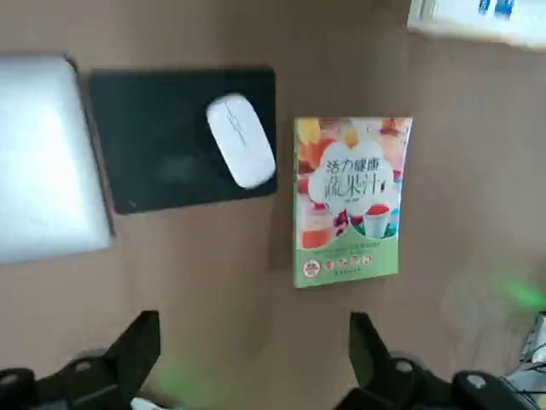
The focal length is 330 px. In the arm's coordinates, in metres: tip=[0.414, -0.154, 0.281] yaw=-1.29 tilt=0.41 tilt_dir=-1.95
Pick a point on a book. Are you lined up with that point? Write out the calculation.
Book: pixel (350, 160)
Going straight down, the gripper lands at: (195, 170)
Gap right in the picture: about 0.211 m
Gap up in the picture: about -0.001 m
Picture right, in the arm's axes = (cos(yaw), sin(yaw)) = (cos(-1.29), sin(-1.29)) = (0.277, -0.961)
Picture up, in the arm's axes = (-sin(yaw), cos(yaw)) = (0.961, 0.277)
Move = gap right * picture right + gap up * picture up = 0.211 * (0.277, -0.961) + (-0.001) * (0.961, 0.277) = (0.057, -0.203) m
New position = tip + move = (0.414, -0.154) + (0.057, -0.203) = (0.471, -0.357) m
Length of the move = sqrt(0.057^2 + (-0.203)^2) = 0.211 m
Lined up (within 0.02 m)? 0.211 >= 0.02, so no
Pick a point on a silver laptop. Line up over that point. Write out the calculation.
Silver laptop: pixel (54, 215)
Going straight down, the gripper lands at: (195, 170)
Gap right in the picture: about -0.161 m
Gap up in the picture: about -0.037 m
Picture right, in the arm's axes = (cos(yaw), sin(yaw)) = (cos(-1.29), sin(-1.29)) = (0.277, -0.961)
Picture up, in the arm's axes = (-sin(yaw), cos(yaw)) = (0.961, 0.277)
Move = gap right * picture right + gap up * picture up = -0.161 * (0.277, -0.961) + (-0.037) * (0.961, 0.277) = (-0.080, 0.144) m
New position = tip + move = (0.414, -0.154) + (-0.080, 0.144) = (0.334, -0.010) m
Length of the move = sqrt((-0.080)^2 + 0.144^2) = 0.165 m
Lined up before moving (within 0.02 m)? 0.165 >= 0.02, so no
